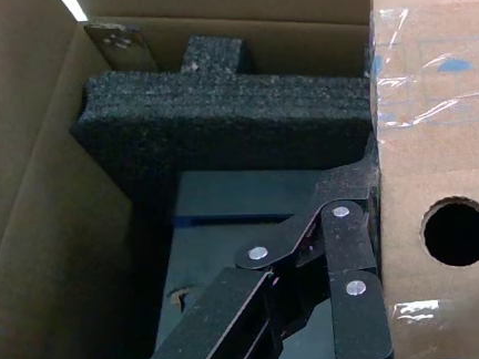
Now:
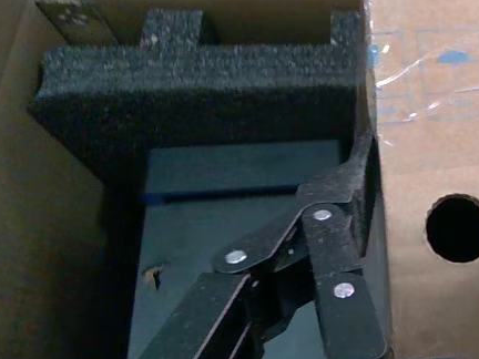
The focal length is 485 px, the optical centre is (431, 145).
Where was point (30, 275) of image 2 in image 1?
[63, 294]
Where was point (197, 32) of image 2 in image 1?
[236, 61]
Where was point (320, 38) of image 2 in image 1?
[355, 72]
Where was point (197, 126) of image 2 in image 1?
[230, 152]
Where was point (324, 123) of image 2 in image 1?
[353, 153]
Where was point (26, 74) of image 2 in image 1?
[71, 96]
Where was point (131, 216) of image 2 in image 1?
[155, 234]
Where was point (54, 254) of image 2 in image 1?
[85, 273]
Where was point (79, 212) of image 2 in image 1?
[109, 230]
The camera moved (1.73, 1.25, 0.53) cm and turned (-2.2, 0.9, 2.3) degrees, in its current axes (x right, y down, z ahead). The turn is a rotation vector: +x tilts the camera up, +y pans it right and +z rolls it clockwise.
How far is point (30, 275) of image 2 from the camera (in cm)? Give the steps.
Match in image 1: (63, 294)
Lens distortion: too large to triangulate
Depth by eye ≈ 32.9 cm
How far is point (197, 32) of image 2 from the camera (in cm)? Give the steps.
Match in image 1: (236, 61)
Lens distortion: small
Without the rotation = (236, 61) rotated by (2.2, -0.9, -2.3) degrees = (222, 49)
Disparity in x = 222 - 197 = 25 px
Pixels from centre = 222 - 431 = -209 px
Depth = (focal length · move right - pixels from centre · move ahead) / disparity = (485 · 1.73 - (-209) · 0.53) / 25 = (839.05 - (-110.77)) / 25 = 949.82 / 25 = 38.0 cm
